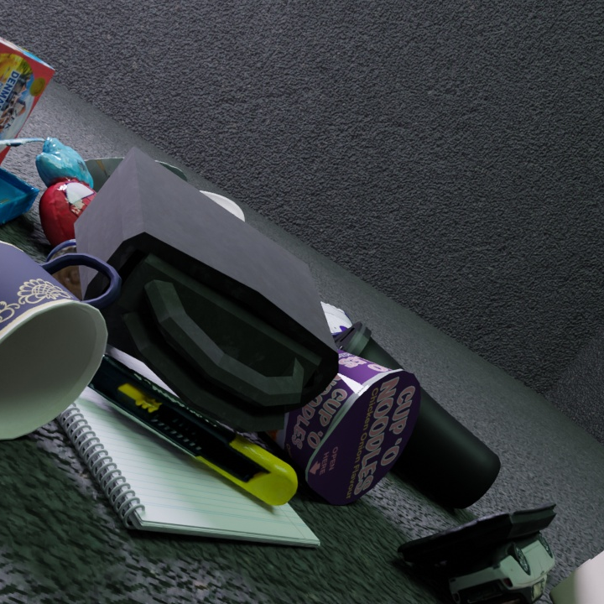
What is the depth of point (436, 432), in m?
0.766
